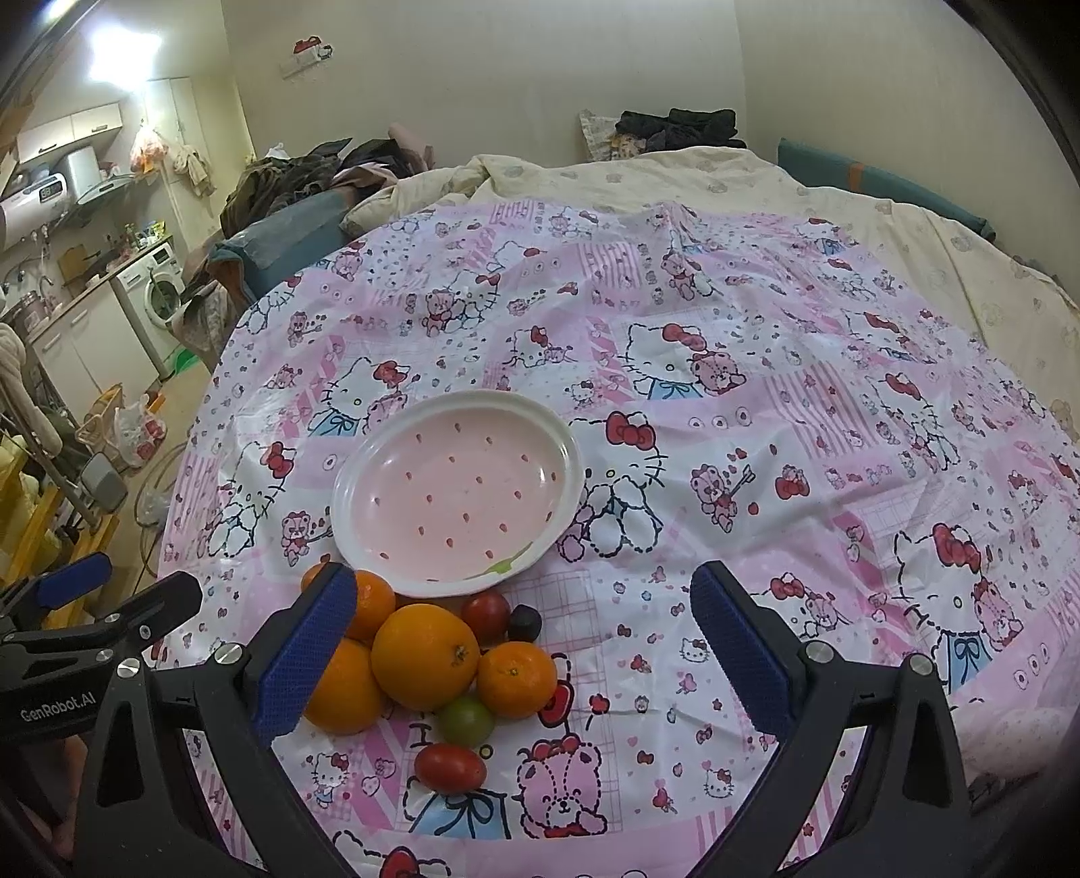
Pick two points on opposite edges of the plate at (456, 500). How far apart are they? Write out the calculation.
Actual size ~ 19.7 cm
Edge pixels: (339, 551), (573, 437)
Size in pixels = sqrt((573 - 339)**2 + (551 - 437)**2) = 260 px
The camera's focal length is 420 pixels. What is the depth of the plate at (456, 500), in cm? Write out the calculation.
Depth = focal length * actual size / size in pixels = 420 * 19.7 / 260 = 31.8 cm
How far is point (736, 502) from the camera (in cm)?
27.0
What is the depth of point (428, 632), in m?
0.201
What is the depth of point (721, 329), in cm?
41.2
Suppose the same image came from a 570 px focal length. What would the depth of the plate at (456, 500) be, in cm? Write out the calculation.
Depth = focal length * actual size / size in pixels = 570 * 19.7 / 260 = 43.2 cm
